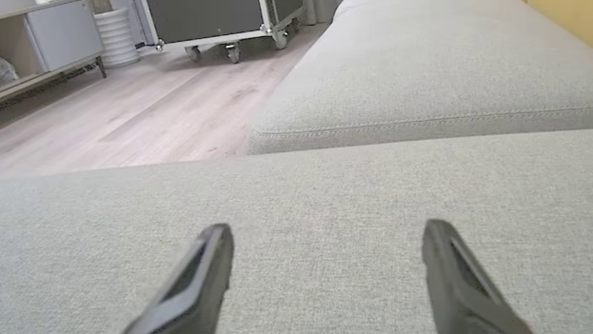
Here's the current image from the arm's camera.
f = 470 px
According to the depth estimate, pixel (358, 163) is 411 mm from the camera.
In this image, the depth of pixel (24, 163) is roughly 1827 mm.
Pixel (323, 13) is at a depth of 3663 mm.
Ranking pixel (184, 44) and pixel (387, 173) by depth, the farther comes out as pixel (184, 44).
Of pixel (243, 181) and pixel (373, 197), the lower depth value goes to pixel (373, 197).
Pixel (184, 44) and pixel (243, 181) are 2597 mm apart.
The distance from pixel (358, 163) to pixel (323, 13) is 3457 mm.
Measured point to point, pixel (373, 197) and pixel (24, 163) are 1841 mm apart.
